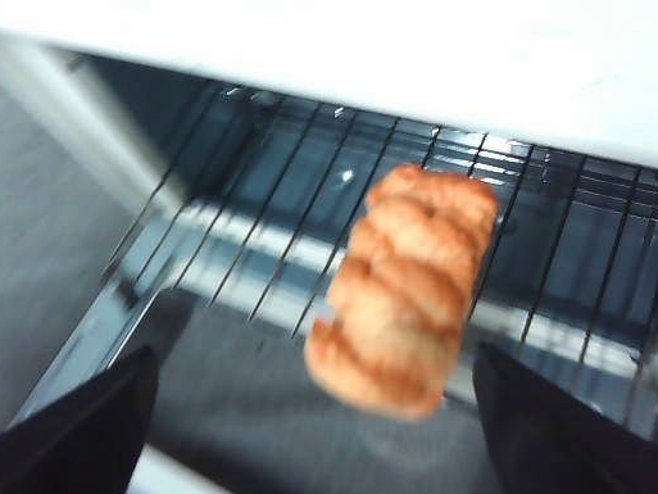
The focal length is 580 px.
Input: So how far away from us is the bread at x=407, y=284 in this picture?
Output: 8.5 inches
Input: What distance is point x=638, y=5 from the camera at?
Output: 5.7 inches
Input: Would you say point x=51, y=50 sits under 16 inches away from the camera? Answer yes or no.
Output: yes
